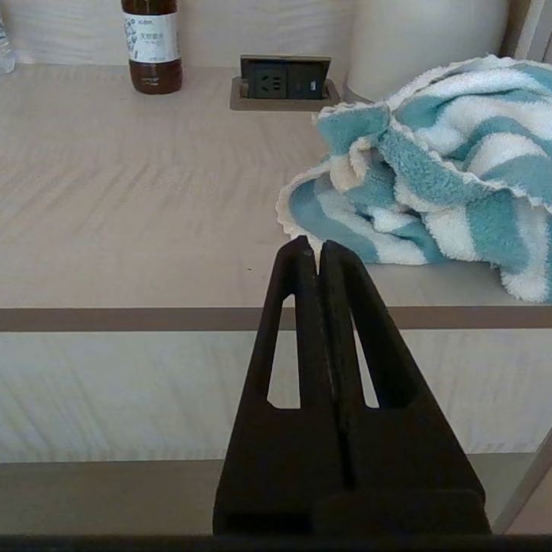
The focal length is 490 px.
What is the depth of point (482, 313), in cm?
31.7
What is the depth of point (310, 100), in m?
0.61
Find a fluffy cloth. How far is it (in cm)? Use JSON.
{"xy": [451, 179], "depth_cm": 27.4}
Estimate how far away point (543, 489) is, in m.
0.44
